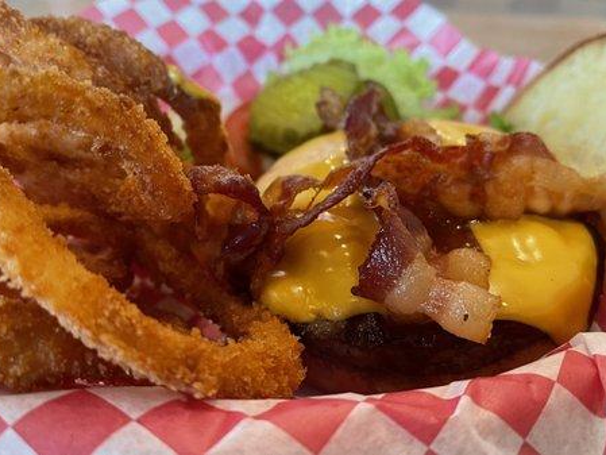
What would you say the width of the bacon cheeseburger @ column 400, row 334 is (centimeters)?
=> about 9.5 centimeters
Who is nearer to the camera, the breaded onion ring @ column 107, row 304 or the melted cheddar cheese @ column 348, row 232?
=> the breaded onion ring
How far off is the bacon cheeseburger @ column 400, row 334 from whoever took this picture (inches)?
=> about 15.3 inches
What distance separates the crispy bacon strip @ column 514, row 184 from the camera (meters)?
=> about 0.408 meters
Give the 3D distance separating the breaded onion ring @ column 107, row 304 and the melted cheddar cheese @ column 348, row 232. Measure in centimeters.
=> about 9.3 centimeters
